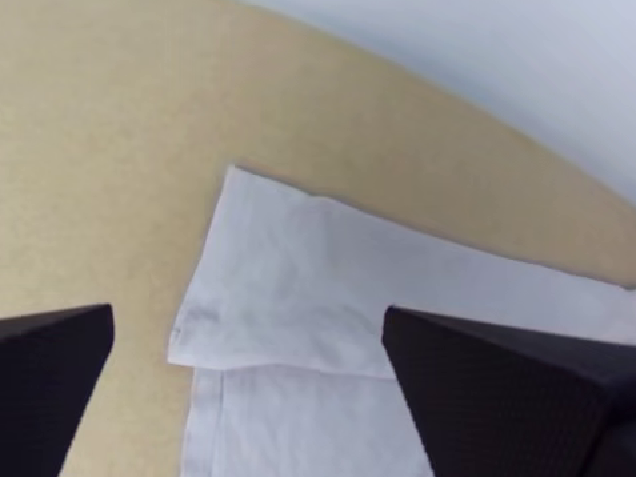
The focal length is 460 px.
(1) How far apart, point to point, are pixel 18,196 and the folded strip at 332,279, in inches?
Solution: 8.5
(2) What's the camera depth reading for the folded strip at 332,279, in inches?
Solution: 12.6
(3) Let me know the depth of pixel 360,413. (in inches)
Solution: 11.4
(4) Along the viewing direction, how far away is pixel 379,99, in inches?
Solution: 16.7
(5) What depth would a depth sensor at the camera report for pixel 310,95, in inches?
Solution: 15.2
(6) Distance of pixel 18,196 from the lens, in inches?
Solution: 9.6
